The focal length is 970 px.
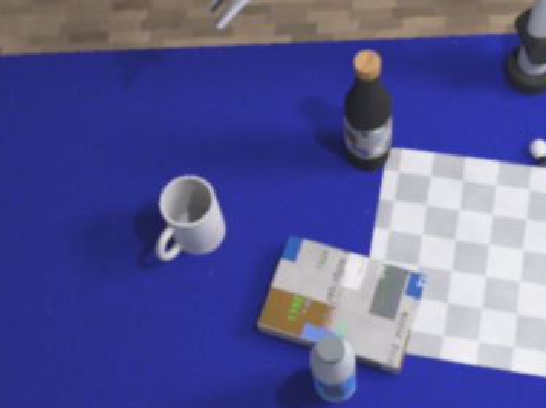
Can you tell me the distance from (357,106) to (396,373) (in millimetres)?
332

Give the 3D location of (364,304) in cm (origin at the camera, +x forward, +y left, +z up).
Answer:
(121.1, -11.4, -12.5)

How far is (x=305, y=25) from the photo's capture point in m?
2.17

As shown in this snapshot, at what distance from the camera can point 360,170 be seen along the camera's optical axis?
131.8cm

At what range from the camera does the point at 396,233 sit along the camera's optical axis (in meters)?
1.28

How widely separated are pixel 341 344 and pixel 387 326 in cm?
14.7

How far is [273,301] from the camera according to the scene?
4.016 feet

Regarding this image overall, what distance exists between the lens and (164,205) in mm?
1232

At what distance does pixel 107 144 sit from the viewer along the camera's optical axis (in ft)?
4.50

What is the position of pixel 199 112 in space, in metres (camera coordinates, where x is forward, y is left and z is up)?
(1.380, 0.105, 0.131)

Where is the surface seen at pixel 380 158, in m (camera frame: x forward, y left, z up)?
(1.288, -0.142, 0.061)

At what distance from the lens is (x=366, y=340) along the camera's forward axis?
1193mm

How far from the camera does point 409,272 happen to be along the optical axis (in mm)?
1223

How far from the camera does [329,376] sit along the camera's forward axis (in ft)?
3.59
